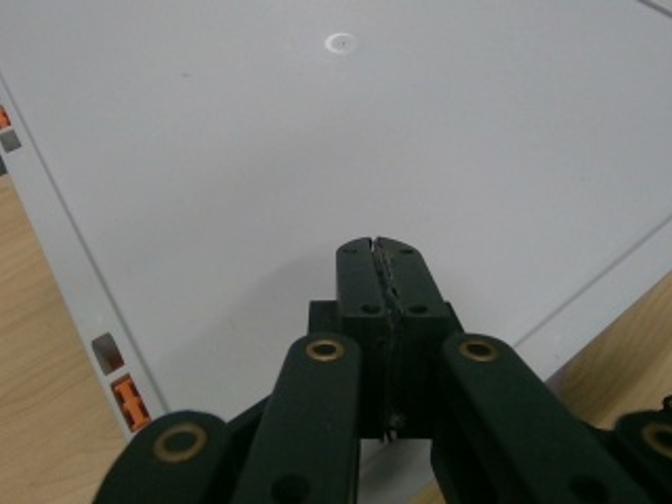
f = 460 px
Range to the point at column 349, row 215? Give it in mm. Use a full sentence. The point at column 349, row 215 is at a depth of 123 millimeters.
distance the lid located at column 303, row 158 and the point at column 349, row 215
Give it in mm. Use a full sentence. The vector from the lid located at column 303, row 158 to the point at column 349, row 215 has a length of 27 millimeters.
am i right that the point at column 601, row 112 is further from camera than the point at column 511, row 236 Yes.
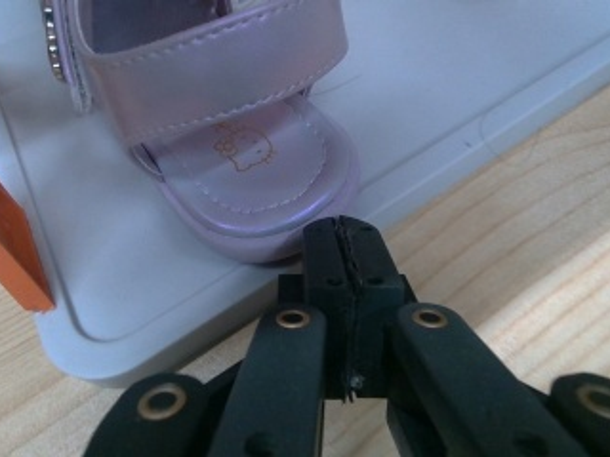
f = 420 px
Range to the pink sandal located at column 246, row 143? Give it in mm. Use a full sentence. The pink sandal located at column 246, row 143 is at a depth of 103 millimeters.
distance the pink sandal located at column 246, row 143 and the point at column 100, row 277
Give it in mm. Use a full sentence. The vector from the pink sandal located at column 246, row 143 to the point at column 100, row 277 has a length of 60 millimeters.
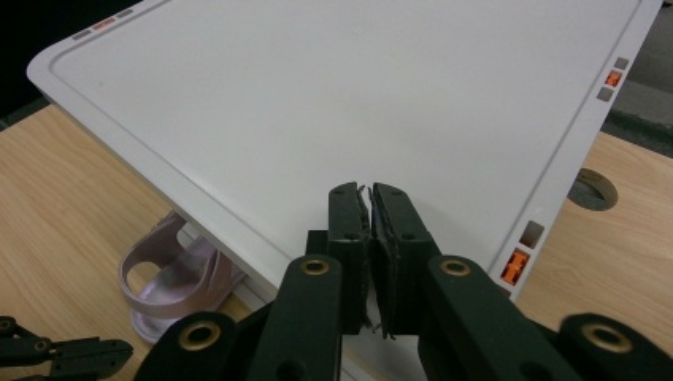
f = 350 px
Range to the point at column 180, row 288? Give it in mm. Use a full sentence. The point at column 180, row 288 is at a depth of 256 millimeters.
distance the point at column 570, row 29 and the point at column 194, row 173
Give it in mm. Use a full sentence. The vector from the point at column 570, row 29 to the point at column 194, row 173 has a length of 192 millimeters.
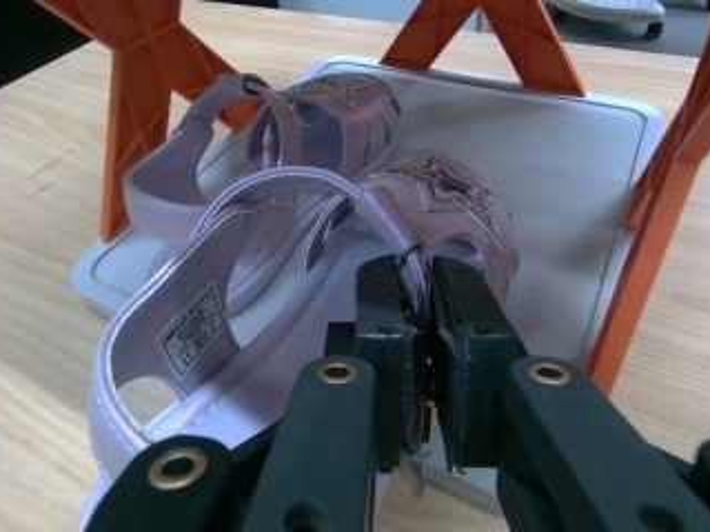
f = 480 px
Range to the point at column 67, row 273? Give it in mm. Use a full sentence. The point at column 67, row 273 is at a depth of 255 millimeters.
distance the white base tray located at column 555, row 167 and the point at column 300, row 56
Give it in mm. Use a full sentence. The vector from the white base tray located at column 555, row 167 to the point at column 300, row 56 has a length of 245 millimeters.
